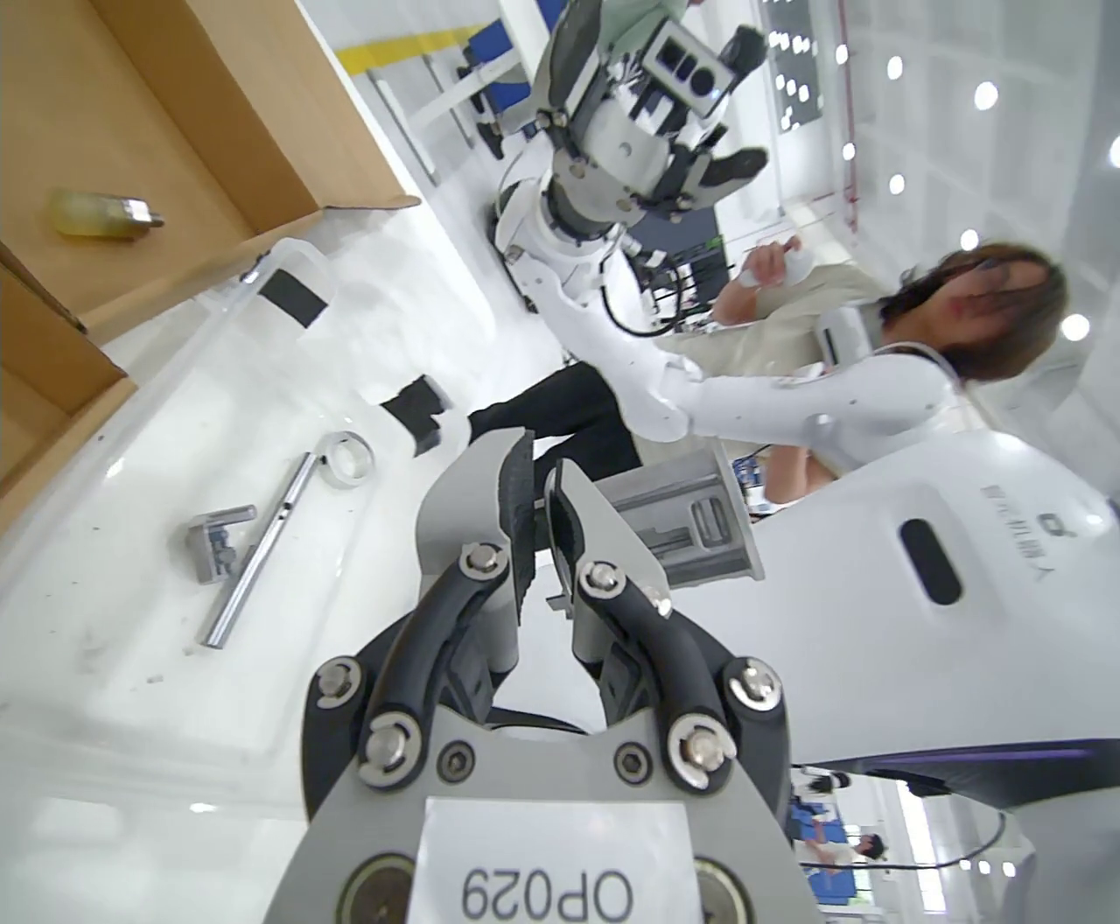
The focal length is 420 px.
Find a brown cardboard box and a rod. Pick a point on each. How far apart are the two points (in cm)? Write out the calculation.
Brown cardboard box: at (212, 110), depth ≈ 28.1 cm
Rod: at (223, 624), depth ≈ 25.4 cm
Gap in the image plane ≈ 36.5 cm
Depth gap = 28.1 − 25.4 = 2.7 cm
Total distance = √(gap in the image plane² + depth gap²) = √(36.5² + 2.7²) = 36.6 cm
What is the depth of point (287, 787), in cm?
26.4
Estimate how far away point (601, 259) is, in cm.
37.9
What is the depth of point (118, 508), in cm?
21.8
